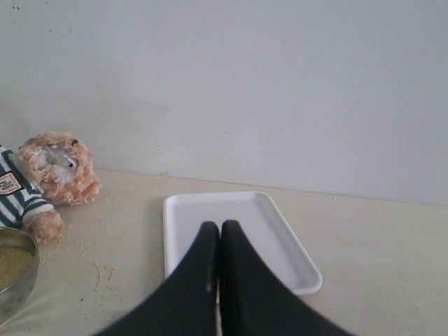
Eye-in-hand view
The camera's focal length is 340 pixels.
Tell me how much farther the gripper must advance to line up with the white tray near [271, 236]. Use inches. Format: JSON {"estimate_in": 14.2}
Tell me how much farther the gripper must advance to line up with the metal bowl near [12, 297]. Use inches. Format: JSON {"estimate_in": 6.6}
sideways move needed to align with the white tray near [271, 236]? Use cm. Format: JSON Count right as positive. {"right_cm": 8.1}
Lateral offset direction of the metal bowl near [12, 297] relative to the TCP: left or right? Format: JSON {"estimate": "left"}
